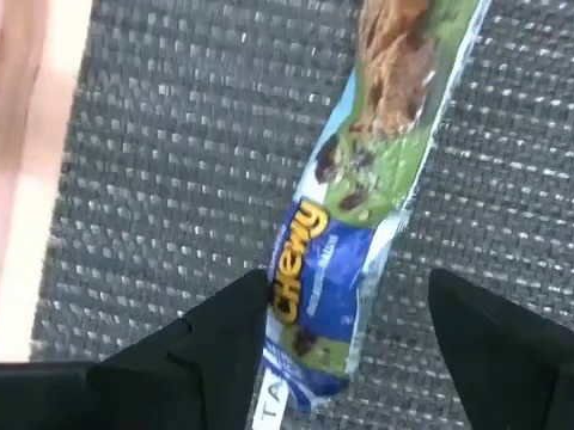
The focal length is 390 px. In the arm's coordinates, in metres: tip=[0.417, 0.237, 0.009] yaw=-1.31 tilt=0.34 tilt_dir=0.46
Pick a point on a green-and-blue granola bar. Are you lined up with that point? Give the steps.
Green-and-blue granola bar: at (341, 240)
Going straight down, the gripper lands at: (351, 283)
Gap right in the picture ≈ -0.003 m
Gap up in the picture ≈ 0.012 m
Picture right, in the arm's axes = (cos(yaw), sin(yaw)) = (cos(-1.31), sin(-1.31)) = (0.258, -0.966)
Picture up, in the arm's axes = (-sin(yaw), cos(yaw)) = (0.966, 0.258)
Move = gap right × picture right + gap up × picture up = -0.003 × (0.258, -0.966) + 0.012 × (0.966, 0.258) = (0.011, 0.006) m
New position = tip + move = (0.417, 0.237) + (0.011, 0.006) = (0.428, 0.243) m
Length of the move = √(0.011² + 0.006²) = 0.013 m
Lined up (within 0.02 m)? 0.013 < 0.02, so yes
